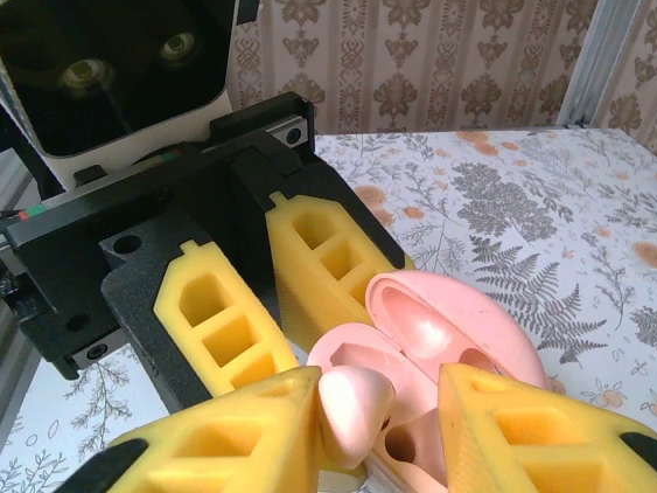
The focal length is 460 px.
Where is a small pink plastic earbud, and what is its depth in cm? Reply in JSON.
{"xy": [356, 394], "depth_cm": 7.6}
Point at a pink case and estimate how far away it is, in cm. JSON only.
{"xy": [434, 320], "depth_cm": 9.9}
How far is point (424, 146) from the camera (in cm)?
61.3
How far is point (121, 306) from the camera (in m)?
0.096
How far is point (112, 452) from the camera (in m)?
0.061
